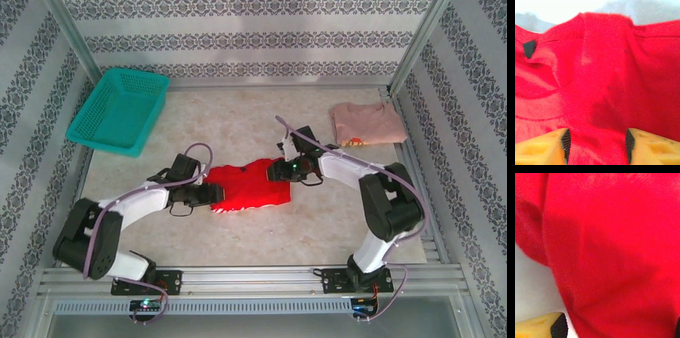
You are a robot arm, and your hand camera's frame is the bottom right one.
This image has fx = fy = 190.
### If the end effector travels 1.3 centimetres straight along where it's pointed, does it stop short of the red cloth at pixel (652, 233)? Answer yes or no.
yes

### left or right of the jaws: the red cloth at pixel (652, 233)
right

